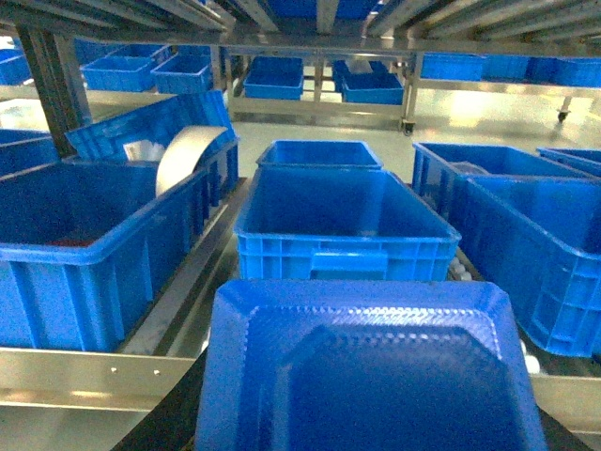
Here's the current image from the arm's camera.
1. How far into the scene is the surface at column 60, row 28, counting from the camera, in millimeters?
The camera is 890 millimeters from the surface at column 60, row 28.
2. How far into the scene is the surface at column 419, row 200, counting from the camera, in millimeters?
The camera is 667 millimeters from the surface at column 419, row 200.
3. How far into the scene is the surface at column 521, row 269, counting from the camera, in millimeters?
The camera is 607 millimeters from the surface at column 521, row 269.
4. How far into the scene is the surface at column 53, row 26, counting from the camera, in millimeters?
The camera is 866 millimeters from the surface at column 53, row 26.
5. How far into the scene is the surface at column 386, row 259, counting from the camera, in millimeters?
The camera is 503 millimeters from the surface at column 386, row 259.
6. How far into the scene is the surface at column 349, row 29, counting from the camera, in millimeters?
The camera is 1059 millimeters from the surface at column 349, row 29.
